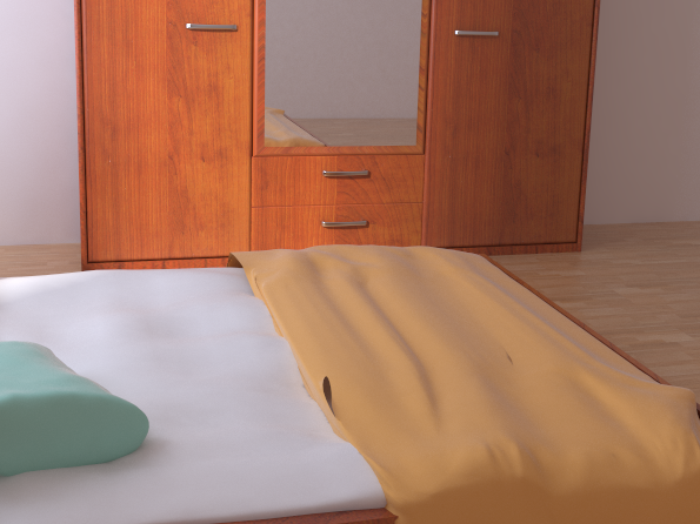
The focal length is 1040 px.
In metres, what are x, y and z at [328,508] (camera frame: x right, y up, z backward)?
(-0.03, -0.38, -1.65)

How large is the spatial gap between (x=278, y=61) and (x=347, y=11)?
322 mm

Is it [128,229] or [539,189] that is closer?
[128,229]

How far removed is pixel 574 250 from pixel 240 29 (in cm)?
167

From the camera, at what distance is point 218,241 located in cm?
397

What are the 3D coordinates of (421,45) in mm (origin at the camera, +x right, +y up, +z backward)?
(275, 833, -3959)

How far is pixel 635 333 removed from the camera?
133 inches

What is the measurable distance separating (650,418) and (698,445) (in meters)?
0.11

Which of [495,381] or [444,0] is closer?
[495,381]

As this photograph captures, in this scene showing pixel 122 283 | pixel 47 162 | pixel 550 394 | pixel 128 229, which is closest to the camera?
pixel 550 394

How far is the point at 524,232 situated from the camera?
4278 millimetres

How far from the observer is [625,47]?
467cm

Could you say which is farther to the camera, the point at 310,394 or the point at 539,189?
the point at 539,189

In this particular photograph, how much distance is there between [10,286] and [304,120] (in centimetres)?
158

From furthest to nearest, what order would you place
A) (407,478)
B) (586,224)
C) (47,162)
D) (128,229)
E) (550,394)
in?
(586,224), (47,162), (128,229), (550,394), (407,478)

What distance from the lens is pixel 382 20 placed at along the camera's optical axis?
3893mm

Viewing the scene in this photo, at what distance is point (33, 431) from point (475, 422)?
728 mm

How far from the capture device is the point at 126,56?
3709 mm

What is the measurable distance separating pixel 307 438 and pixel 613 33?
335 centimetres

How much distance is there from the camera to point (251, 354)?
222cm

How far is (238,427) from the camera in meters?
1.87

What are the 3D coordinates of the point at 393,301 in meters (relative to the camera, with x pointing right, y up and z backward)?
(0.11, -0.09, -2.52)

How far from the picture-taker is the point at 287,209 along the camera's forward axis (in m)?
4.01
